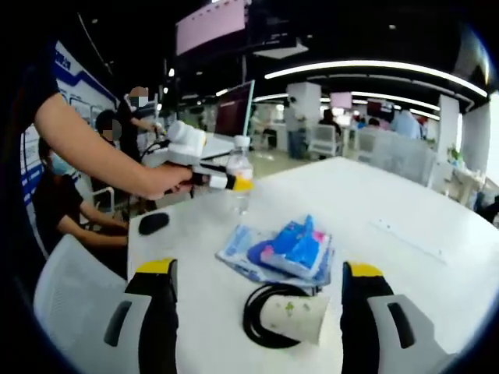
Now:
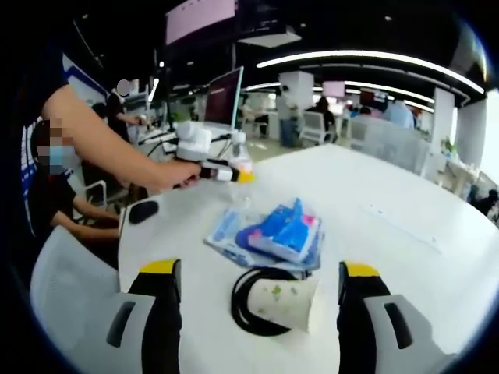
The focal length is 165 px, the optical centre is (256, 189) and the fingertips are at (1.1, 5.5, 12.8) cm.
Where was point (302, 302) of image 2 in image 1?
[314, 318]
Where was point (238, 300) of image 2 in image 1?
[251, 315]
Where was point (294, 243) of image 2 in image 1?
[305, 259]
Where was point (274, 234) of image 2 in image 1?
[287, 251]
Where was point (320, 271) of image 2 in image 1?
[329, 286]
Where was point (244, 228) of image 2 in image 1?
[255, 244]
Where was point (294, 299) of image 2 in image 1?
[306, 315]
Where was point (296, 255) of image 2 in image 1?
[307, 272]
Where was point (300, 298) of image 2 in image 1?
[312, 313]
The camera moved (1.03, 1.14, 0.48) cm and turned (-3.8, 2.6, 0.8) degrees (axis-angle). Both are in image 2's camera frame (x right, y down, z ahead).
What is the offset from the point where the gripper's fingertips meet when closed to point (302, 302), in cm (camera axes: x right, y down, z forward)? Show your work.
Match in image 1: (314, 318)
Lens distortion: too large to triangulate
Depth by eye ≈ 12.8 cm
Right of the camera ≈ 4.4 cm
Down from the camera ≈ 11.0 cm
Offset = (right, down, depth) - fingertips = (4.4, 11.0, 12.8) - (1.1, 5.5, 12.8) = (3.3, 5.5, 0.0) cm
Between the fingers? no
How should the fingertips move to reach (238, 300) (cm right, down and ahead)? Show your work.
Match in image 1: (251, 315)
Lens distortion: too large to triangulate
Depth by eye ≈ 19.4 cm
Right of the camera ≈ -2.5 cm
Down from the camera ≈ 15.7 cm
Offset = (right, down, depth) - fingertips = (-2.5, 15.7, 19.4) - (1.1, 5.5, 12.8) = (-3.6, 10.2, 6.6) cm
Between the fingers? no
